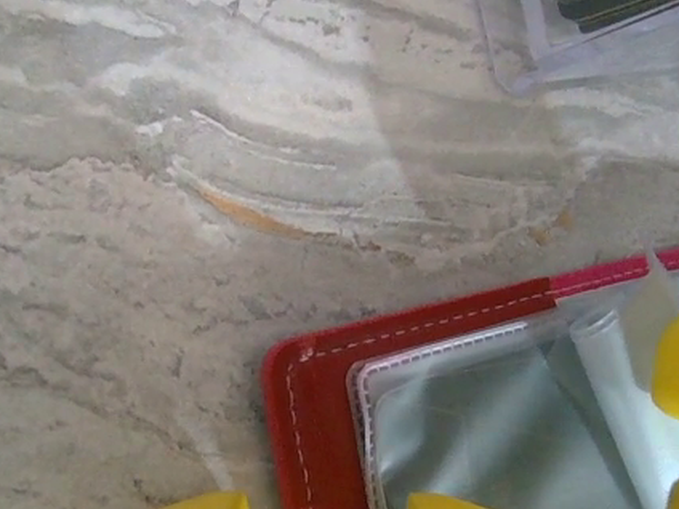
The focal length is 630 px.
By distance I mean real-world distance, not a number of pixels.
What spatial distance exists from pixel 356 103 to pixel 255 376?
1.89 inches

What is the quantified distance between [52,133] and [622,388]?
0.104 metres

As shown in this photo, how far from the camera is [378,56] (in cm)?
10.9

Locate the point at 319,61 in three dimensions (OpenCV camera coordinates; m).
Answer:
(-0.003, -0.031, 0.104)

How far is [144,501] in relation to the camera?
8.5 cm

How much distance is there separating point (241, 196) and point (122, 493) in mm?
46

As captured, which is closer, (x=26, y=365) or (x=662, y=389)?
(x=26, y=365)

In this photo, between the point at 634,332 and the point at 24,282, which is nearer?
the point at 24,282

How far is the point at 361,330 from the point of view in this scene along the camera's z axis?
99 millimetres

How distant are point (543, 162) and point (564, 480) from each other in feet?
0.195

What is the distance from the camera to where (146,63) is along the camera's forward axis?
9.1cm

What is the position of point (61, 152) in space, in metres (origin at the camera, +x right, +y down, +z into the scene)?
(-0.038, -0.014, 0.085)

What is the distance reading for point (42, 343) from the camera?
0.081 m

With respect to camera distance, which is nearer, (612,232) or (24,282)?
(24,282)

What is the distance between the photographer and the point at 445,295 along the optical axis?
0.111m

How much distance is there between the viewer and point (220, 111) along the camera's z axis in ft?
0.314

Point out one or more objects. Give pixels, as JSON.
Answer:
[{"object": "clear box", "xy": [626, 60]}]

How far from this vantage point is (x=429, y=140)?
0.113m
